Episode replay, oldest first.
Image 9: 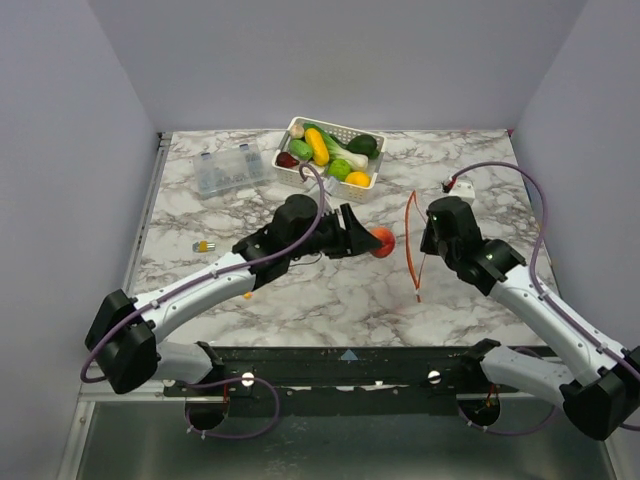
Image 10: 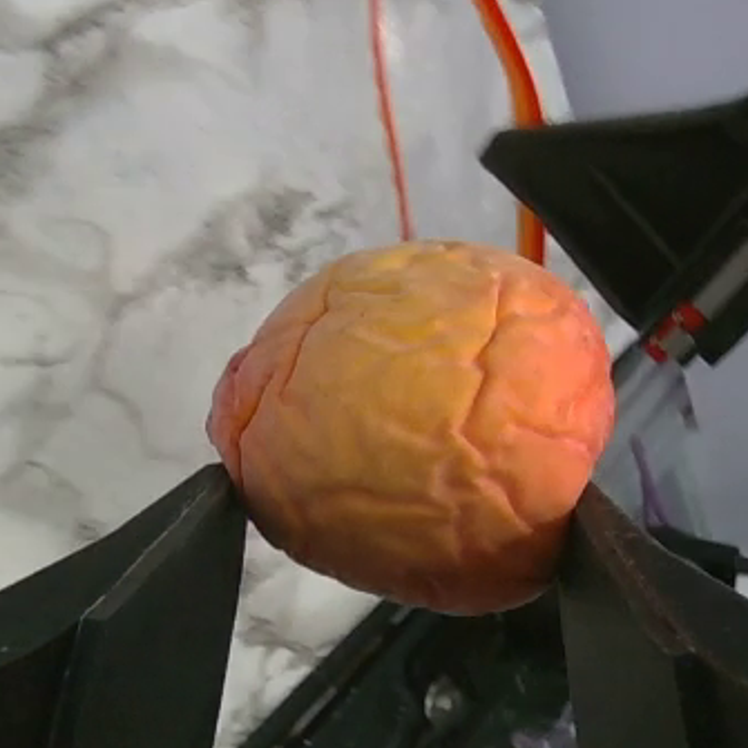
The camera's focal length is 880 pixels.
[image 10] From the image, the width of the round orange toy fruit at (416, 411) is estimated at 56 millimeters.
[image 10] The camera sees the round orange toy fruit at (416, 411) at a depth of 122 millimeters.
